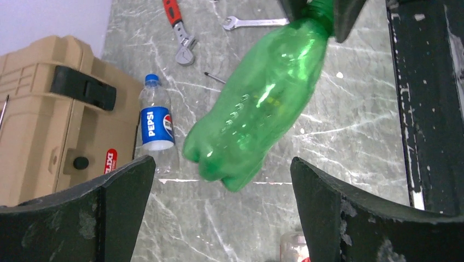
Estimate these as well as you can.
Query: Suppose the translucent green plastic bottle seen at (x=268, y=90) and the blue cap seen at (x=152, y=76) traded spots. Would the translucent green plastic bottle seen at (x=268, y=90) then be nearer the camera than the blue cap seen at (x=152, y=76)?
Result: no
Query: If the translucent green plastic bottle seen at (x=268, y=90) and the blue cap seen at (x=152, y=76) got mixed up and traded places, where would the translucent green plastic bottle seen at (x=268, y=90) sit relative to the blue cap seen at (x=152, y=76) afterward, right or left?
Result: left
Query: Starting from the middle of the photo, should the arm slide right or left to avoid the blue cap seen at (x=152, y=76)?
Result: right
